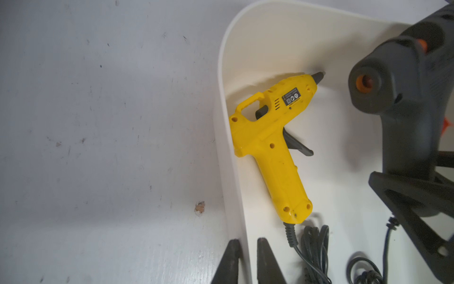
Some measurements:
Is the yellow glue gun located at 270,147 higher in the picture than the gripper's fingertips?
Yes.
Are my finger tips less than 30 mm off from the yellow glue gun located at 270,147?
No.
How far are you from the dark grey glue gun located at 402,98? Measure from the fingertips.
~138 mm.
